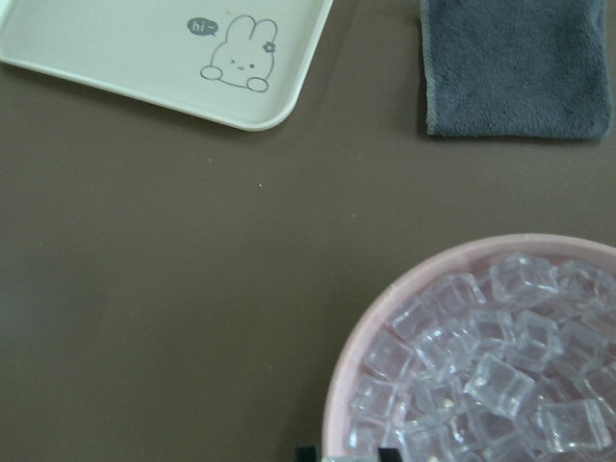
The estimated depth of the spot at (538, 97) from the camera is 0.31 m.
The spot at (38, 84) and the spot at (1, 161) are 0.08 m apart.
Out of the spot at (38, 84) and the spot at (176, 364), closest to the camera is the spot at (176, 364).
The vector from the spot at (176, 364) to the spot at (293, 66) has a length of 0.25 m.
